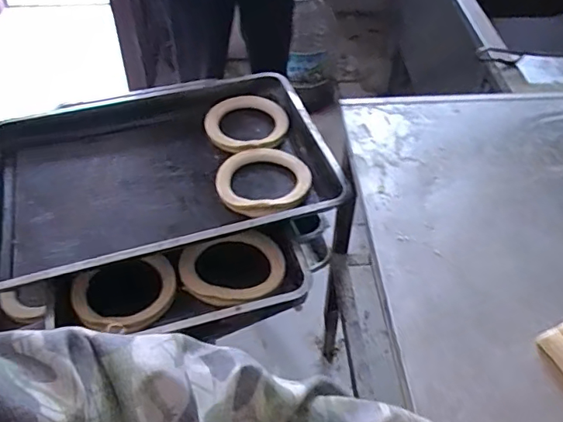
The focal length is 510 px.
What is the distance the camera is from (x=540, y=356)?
546mm

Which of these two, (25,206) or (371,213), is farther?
(25,206)

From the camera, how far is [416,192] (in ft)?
2.325

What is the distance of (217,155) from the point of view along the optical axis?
101.0 cm

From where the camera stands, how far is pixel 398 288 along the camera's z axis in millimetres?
603

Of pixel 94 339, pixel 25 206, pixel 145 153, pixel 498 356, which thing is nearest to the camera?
pixel 94 339

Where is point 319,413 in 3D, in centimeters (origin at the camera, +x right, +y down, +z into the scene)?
(2.6, 14.1, 36.9)

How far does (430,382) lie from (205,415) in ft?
0.920

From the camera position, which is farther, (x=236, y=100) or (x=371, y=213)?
(x=236, y=100)

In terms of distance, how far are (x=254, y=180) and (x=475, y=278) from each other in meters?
0.471

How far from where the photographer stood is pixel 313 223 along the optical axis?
960mm

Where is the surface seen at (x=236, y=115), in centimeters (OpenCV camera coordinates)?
(-10.1, -21.1, 111.4)

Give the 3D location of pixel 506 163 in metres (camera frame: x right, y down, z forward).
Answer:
(0.332, -0.072, 0.757)

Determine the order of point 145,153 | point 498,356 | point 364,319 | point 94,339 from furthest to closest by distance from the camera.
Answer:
point 364,319
point 145,153
point 498,356
point 94,339

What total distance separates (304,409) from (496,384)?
0.843 ft

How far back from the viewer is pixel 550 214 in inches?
27.04

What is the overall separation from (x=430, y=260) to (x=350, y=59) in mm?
2397

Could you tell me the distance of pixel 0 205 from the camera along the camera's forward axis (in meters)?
0.911

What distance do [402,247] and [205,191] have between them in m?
0.425

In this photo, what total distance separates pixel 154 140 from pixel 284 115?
0.958 ft

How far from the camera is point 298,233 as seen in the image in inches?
36.87

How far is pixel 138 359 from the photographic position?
312mm
